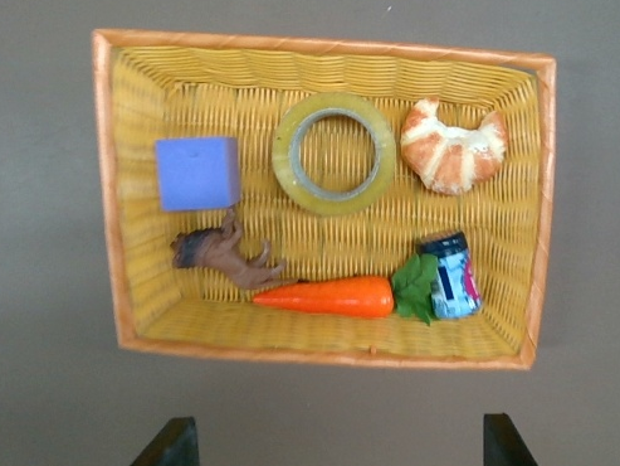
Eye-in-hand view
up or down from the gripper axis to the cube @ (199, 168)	up
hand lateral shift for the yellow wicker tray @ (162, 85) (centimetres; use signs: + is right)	-18.4
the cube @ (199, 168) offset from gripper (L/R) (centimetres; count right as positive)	-13.8
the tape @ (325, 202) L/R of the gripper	left
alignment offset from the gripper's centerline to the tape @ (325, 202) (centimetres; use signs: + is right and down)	[-3.1, -6.6]
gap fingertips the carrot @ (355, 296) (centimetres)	31.1
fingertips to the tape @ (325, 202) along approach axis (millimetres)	289
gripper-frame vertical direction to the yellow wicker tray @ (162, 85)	up
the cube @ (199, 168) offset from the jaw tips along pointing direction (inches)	10.7
